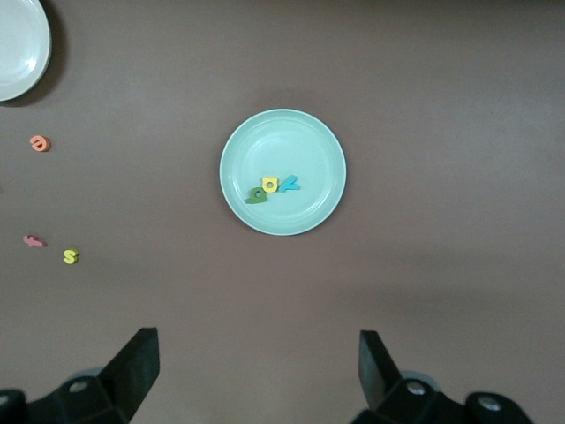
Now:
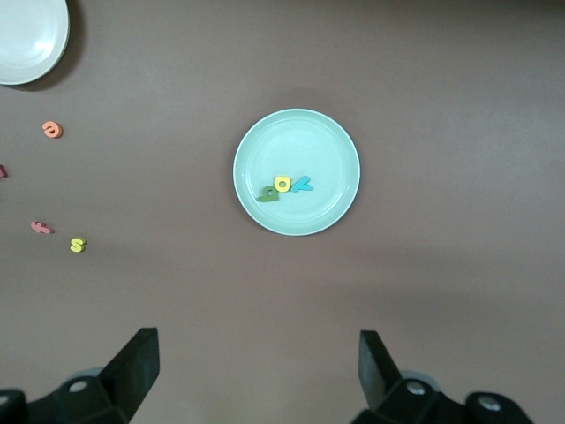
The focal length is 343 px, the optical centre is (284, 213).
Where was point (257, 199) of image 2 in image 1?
[245, 201]
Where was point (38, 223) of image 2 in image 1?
[30, 237]
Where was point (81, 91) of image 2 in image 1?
[66, 104]
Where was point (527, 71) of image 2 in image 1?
[507, 59]
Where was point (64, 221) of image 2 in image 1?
[56, 233]
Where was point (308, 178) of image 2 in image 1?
[295, 178]
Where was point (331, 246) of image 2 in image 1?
[322, 244]
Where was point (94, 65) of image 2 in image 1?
[78, 78]
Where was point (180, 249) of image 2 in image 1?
[172, 255]
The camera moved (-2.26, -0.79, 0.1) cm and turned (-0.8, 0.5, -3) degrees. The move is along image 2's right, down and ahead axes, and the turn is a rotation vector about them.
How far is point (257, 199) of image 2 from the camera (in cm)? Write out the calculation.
Match in image 1: (245, 201)
Lens distortion: small
With the camera's turn undone = (245, 201) rotated by (0.8, -0.5, 3) degrees = (243, 194)
Shift in x = 243 − 257 = -14 px
Pixels from centre = 243 − 284 = -41 px
Depth = (focal length × move right − pixels from centre × move ahead) ÷ shift = (343 × (-2.26) − (-41) × 0.1) ÷ (-14) = (-775.18 − (-4.1)) ÷ (-14) = -771.08 ÷ (-14) = 55.1 cm
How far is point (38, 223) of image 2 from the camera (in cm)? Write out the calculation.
Match in image 1: (30, 237)
Lens distortion: small
With the camera's turn undone = (30, 237) rotated by (0.8, -0.5, 3) degrees = (25, 219)
Shift in x = 25 − 38 = -13 px
Pixels from centre = 25 − 284 = -259 px
Depth = (focal length × move right − pixels from centre × move ahead) ÷ shift = (343 × (-2.26) − (-259) × 0.1) ÷ (-13) = (-775.18 − (-25.9)) ÷ (-13) = -749.28 ÷ (-13) = 57.6 cm
